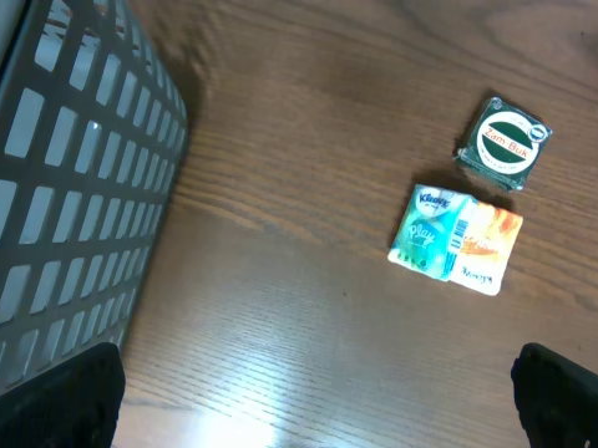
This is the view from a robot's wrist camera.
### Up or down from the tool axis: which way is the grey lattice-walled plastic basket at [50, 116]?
Up.

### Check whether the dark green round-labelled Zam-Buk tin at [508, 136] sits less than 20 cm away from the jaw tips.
No.

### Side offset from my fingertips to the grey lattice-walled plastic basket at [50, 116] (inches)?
Left 4.4 in.

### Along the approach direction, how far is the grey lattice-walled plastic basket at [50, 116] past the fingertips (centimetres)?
10.1 cm.

